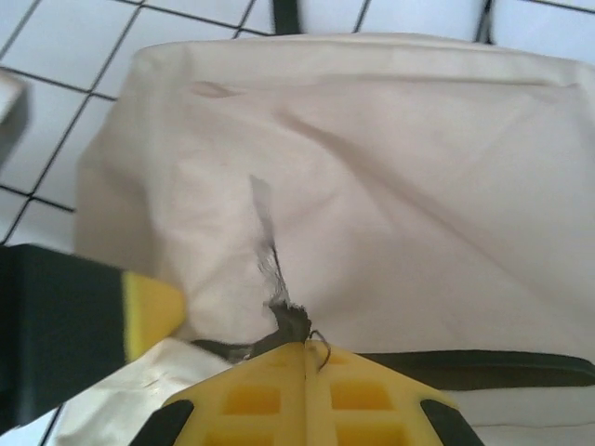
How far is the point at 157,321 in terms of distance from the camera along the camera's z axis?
0.495 ft

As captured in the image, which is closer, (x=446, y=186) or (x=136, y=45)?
(x=446, y=186)

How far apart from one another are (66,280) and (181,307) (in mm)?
55

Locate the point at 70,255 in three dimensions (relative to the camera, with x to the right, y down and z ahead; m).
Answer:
(-0.081, 0.010, 0.129)

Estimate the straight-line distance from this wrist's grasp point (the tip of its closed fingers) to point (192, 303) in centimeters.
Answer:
9.8

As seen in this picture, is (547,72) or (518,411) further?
(547,72)

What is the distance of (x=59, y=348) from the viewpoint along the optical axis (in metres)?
0.122

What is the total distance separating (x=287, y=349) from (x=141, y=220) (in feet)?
0.579

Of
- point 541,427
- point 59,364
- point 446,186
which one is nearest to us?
point 59,364

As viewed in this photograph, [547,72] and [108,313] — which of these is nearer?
[108,313]

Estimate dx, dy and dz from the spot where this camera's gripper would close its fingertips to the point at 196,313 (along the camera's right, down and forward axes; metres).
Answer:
(-0.050, 0.007, 0.082)

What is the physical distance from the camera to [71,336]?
0.125 m

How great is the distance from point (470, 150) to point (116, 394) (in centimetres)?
24.1

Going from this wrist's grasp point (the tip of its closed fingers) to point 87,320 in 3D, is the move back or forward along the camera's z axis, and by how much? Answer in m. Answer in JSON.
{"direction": "forward", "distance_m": 0.036}

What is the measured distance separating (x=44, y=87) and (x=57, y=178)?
0.092m

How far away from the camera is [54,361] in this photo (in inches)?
4.75

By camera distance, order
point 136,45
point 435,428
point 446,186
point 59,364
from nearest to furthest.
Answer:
point 435,428, point 59,364, point 446,186, point 136,45

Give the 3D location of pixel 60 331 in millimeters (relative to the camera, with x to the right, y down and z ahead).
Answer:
(-80, 35, 123)

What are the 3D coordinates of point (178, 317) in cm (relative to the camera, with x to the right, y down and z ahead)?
(-5.4, 4.1, 16.6)

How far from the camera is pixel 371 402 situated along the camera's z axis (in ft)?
0.233

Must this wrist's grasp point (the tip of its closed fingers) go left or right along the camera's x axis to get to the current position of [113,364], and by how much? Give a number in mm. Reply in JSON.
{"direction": "left", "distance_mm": 68}

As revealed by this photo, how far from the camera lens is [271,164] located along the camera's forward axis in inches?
8.09

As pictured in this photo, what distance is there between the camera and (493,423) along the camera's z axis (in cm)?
16.6

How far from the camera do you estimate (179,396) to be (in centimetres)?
6.6

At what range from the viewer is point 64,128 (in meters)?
0.304

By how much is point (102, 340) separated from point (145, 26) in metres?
0.307

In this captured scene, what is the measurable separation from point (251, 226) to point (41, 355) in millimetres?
103
